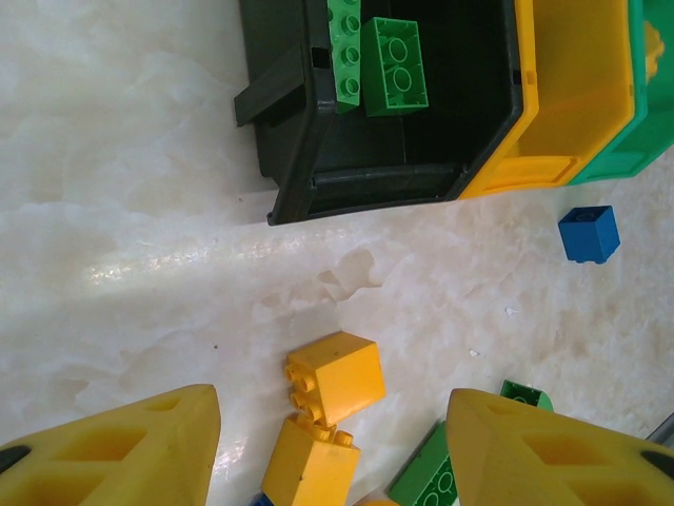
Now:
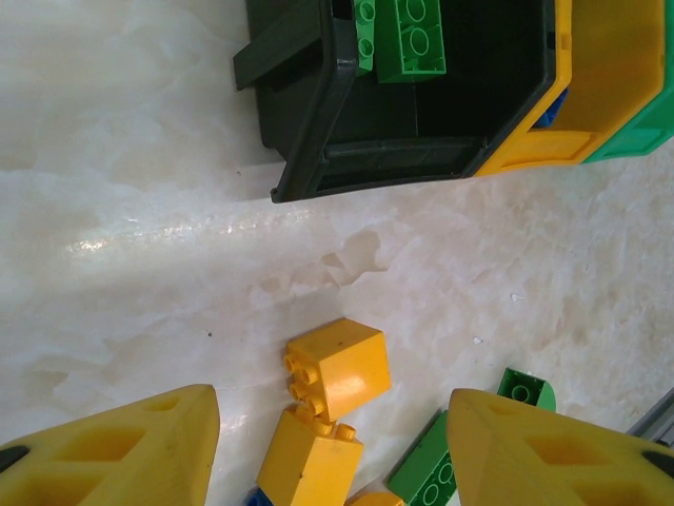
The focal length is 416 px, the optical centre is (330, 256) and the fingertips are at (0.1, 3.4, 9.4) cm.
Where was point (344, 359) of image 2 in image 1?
[340, 367]
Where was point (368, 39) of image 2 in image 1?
[354, 79]
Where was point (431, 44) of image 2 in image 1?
[413, 81]
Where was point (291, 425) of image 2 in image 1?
[292, 432]
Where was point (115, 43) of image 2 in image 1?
[132, 92]
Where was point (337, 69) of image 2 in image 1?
[318, 109]
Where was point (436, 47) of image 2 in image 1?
[418, 84]
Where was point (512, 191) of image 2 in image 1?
[501, 209]
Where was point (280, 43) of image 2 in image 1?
[272, 87]
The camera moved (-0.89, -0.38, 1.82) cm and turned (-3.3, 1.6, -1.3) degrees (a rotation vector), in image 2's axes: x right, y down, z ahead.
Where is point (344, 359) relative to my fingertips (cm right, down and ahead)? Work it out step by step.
In image 1: (340, 367)
Lens distortion: small
Without the rotation = (340, 367) rotated by (3.3, -1.6, 1.3) degrees = (326, 342)
Disparity in x = 326 − 344 = -18 px
Pixels from centre = 326 − 330 = -4 px
Depth = (focal length × move right − pixels from centre × move ahead) ÷ disparity = (416 × (-0.89) − (-4) × 1.82) ÷ (-18) = (-370.24 − (-7.28)) ÷ (-18) = -362.96 ÷ (-18) = 20.2 cm
Right of the camera = (x − centre x) × depth ÷ focal length = (344 − 330) × 20.2 ÷ 416 = 0.7 cm
Down from the camera = (y − centre y) × depth ÷ focal length = (359 − 256) × 20.2 ÷ 416 = 5.0 cm
Offset = (right, down, depth) − fingertips = (0.7, 5.0, 20.2) − (0.1, 3.4, 9.4) = (0.6, 1.6, 10.8) cm
Would the fingertips close on that exact spot? no
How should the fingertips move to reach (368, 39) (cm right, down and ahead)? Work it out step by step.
In image 1: (354, 79)
Lens distortion: small
Without the rotation = (354, 79) rotated by (3.3, -1.6, 1.3) degrees = (347, 51)
Disparity in x = 347 − 368 = -21 px
Pixels from centre = 347 − 330 = 17 px
Depth = (focal length × move right − pixels from centre × move ahead) ÷ disparity = (416 × (-0.89) − 17 × 1.82) ÷ (-21) = (-370.24 − 30.94) ÷ (-21) = -401.18 ÷ (-21) = 19.1 cm
Right of the camera = (x − centre x) × depth ÷ focal length = (368 − 330) × 19.1 ÷ 416 = 1.7 cm
Down from the camera = (y − centre y) × depth ÷ focal length = (39 − 256) × 19.1 ÷ 416 = -10.0 cm
Offset = (right, down, depth) − fingertips = (1.7, -10.0, 19.1) − (0.1, 3.4, 9.4) = (1.6, -13.4, 9.7) cm
Would the fingertips close on that exact spot? no
